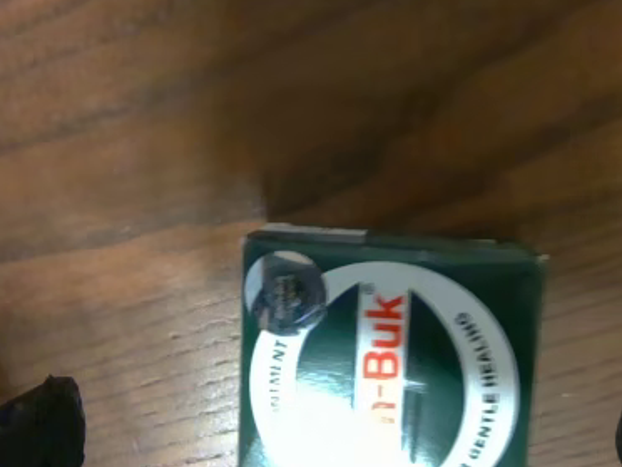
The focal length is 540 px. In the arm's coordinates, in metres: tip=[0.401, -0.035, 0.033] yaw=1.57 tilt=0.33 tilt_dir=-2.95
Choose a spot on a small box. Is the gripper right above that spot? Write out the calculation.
Small box: pixel (390, 320)
Spot straight below the gripper: (354, 389)
Gap right in the picture: about 0.007 m
Gap up in the picture: about 0.014 m
Picture right, in the arm's axes = (cos(yaw), sin(yaw)) = (cos(1.57), sin(1.57)) = (0.001, 1.000)
Picture up, in the arm's axes = (-sin(yaw), cos(yaw)) = (-1.000, 0.001)
Move = gap right * picture right + gap up * picture up = 0.007 * (0.001, 1.000) + 0.014 * (-1.000, 0.001) = (-0.014, 0.007) m
New position = tip + move = (0.401, -0.035) + (-0.014, 0.007) = (0.387, -0.028) m
Distance to move = sqrt((-0.014)^2 + 0.007^2) = 0.016 m
Lined up (within 0.02 m)? 0.016 < 0.02, so yes
